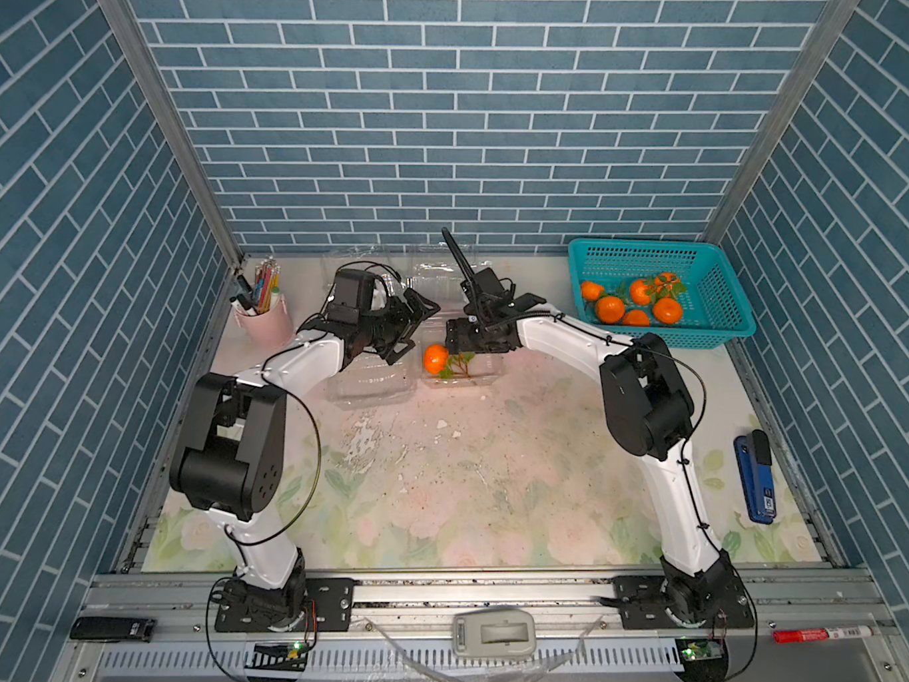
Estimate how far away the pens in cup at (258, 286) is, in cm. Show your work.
Endpoints: (243, 314), (272, 257)
Physical span ≈ 13.1 cm
Apparent span = sqrt((272 - 243)^2 + (314 - 257)^2) = 64 px
Focal length ≈ 490 px
Distance = focal length * physical span / apparent span = 490 * 13.1 / 64 = 100.3 cm
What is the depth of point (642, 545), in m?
0.82
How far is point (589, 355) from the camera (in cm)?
62.6
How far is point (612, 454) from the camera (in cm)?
91.7
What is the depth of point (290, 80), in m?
0.92
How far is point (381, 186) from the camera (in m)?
1.11
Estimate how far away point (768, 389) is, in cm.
104.0
